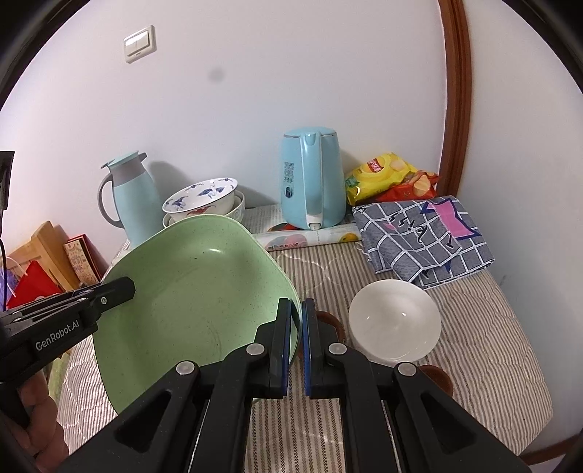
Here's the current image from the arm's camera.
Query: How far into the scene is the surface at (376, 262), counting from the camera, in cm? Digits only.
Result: 37.6
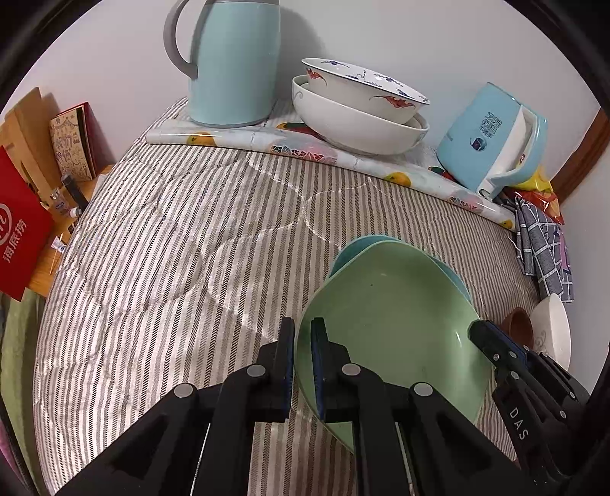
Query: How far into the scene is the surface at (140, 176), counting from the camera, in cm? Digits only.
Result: 21.1
